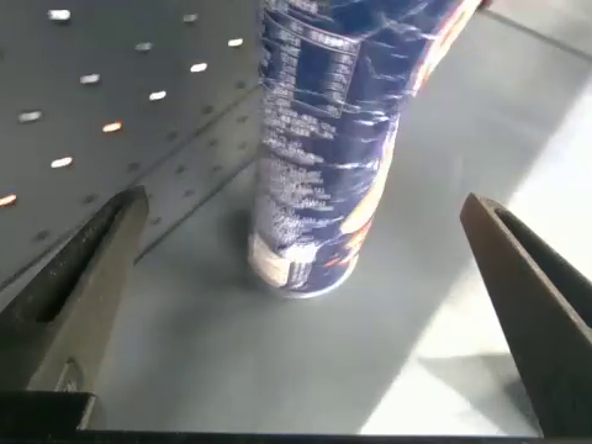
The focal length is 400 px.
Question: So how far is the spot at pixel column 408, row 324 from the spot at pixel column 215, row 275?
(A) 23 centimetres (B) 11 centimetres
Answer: B

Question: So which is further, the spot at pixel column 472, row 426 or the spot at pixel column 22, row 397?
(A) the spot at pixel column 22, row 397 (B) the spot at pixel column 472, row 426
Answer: B

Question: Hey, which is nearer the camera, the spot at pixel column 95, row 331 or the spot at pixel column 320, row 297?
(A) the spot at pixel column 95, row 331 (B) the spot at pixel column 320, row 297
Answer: A

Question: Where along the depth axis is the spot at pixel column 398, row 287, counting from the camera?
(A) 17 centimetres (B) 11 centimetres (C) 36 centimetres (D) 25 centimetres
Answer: D

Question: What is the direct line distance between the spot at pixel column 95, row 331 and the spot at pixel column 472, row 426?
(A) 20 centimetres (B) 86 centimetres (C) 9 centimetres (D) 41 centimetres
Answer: A

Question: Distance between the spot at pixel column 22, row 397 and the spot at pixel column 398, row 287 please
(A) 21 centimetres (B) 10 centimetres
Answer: A

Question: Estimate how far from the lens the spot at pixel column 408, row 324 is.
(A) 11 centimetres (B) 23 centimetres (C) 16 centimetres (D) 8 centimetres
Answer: B

